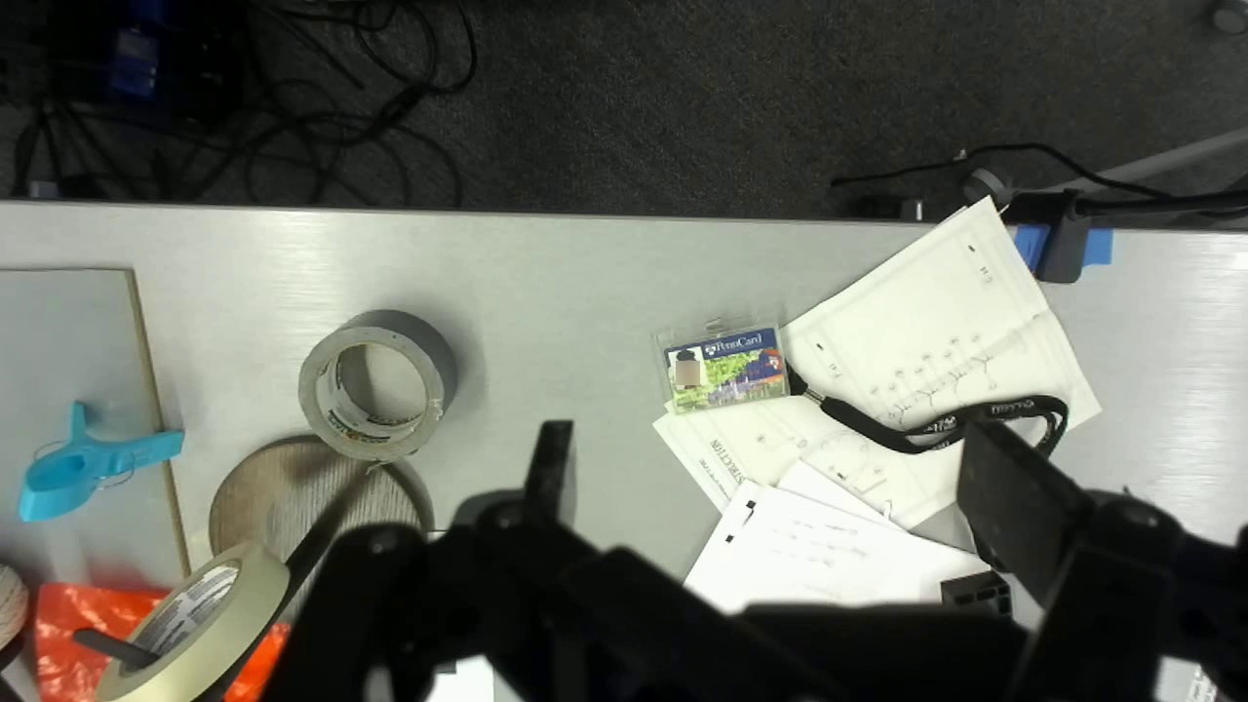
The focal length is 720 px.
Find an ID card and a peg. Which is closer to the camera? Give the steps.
ID card: at (726, 371), depth ≈ 54.9 cm
Peg: at (113, 645), depth ≈ 38.0 cm
Depths: 38.0 < 54.9
Closer: peg
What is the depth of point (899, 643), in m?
0.09
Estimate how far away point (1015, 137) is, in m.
1.27
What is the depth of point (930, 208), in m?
1.30
